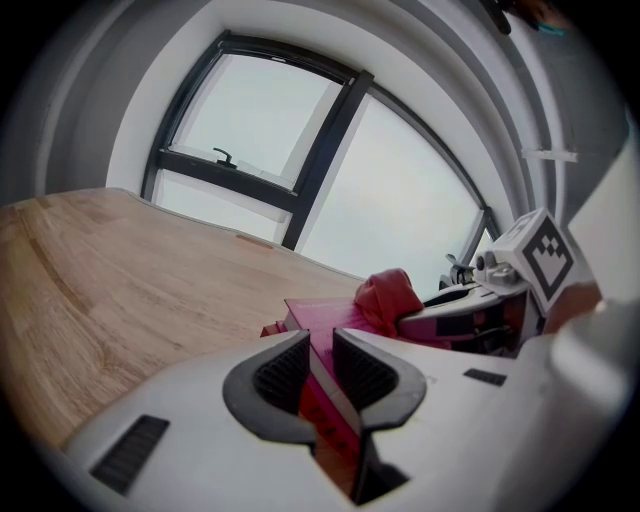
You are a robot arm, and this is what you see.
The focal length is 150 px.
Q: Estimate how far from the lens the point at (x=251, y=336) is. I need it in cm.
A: About 15.4 cm.
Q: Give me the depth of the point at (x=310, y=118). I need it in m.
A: About 0.658 m.
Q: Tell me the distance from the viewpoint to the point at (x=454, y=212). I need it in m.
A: About 1.030 m.
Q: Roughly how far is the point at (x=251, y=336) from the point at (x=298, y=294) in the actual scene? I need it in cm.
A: About 13.5 cm.
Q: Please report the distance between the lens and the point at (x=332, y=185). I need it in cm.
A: About 81.5 cm.
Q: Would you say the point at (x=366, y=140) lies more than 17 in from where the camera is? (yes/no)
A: Yes.
